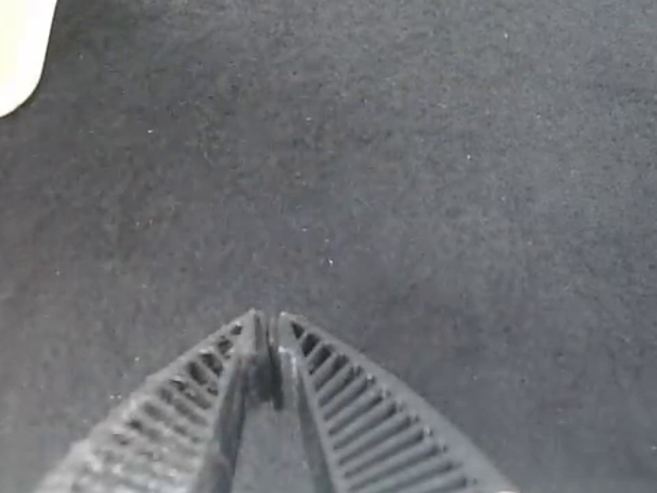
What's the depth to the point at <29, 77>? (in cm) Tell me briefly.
Relative to the camera, the point at <29, 77> sits at a depth of 18.6 centimetres.

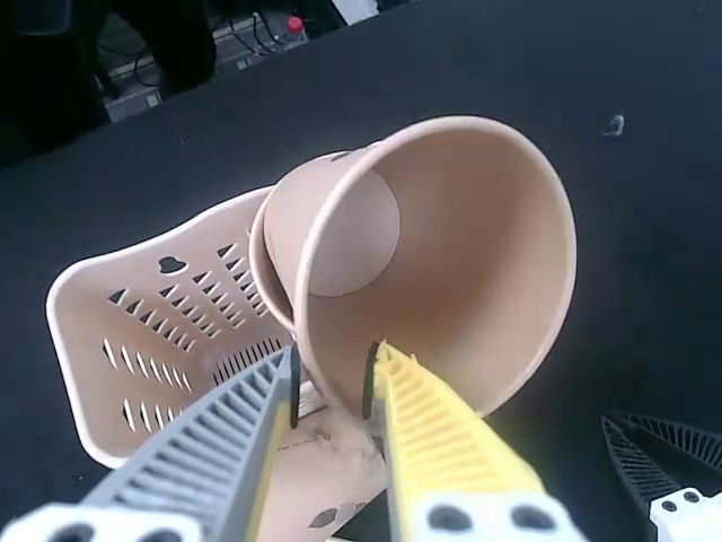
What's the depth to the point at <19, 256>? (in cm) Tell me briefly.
Relative to the camera, the point at <19, 256> sits at a depth of 36.1 centimetres.

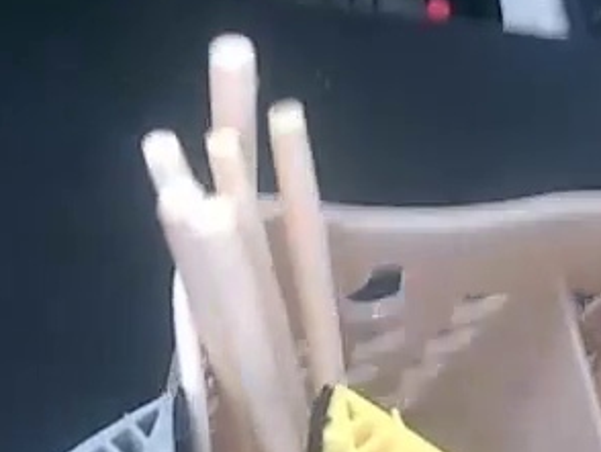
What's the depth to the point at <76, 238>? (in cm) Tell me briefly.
Relative to the camera, the point at <76, 238> sits at a depth of 31.5 centimetres.

